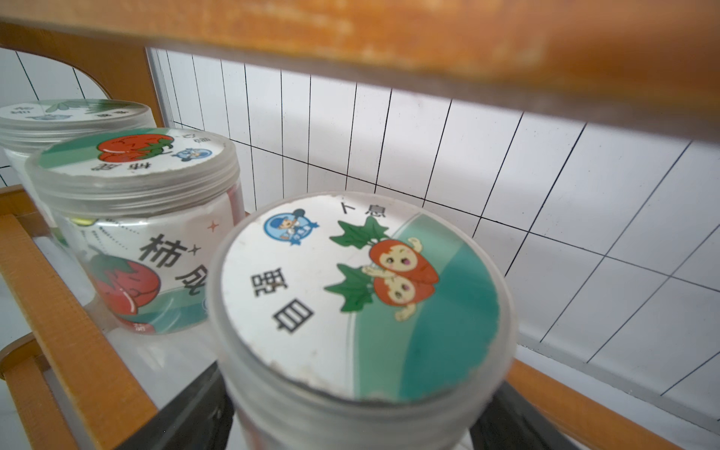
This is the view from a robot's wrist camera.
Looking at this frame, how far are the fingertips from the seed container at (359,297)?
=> Distance is 1.9 in.
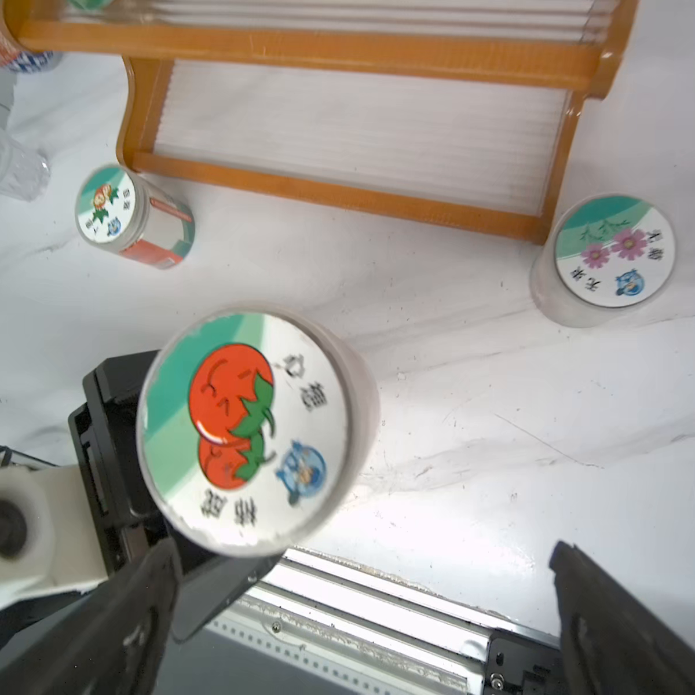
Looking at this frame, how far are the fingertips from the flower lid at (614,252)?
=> Distance is 11.0 in.
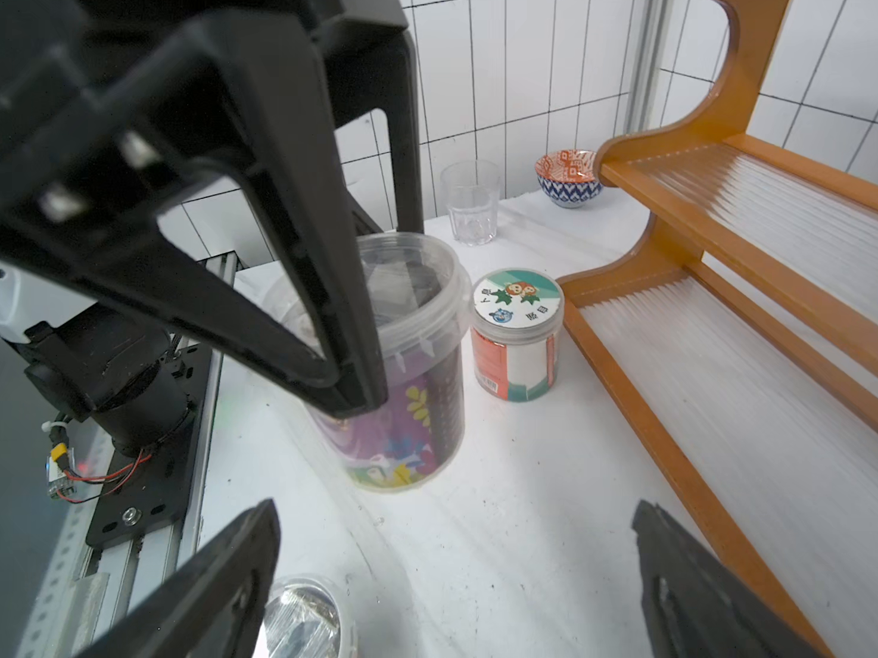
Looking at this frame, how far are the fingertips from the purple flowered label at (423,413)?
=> Distance is 1.4 in.
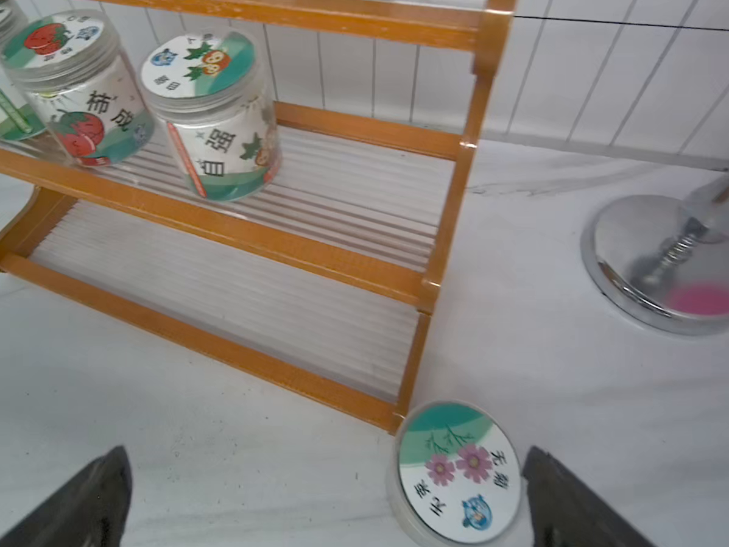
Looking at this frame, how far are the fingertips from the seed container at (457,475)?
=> Distance is 8.0 in.
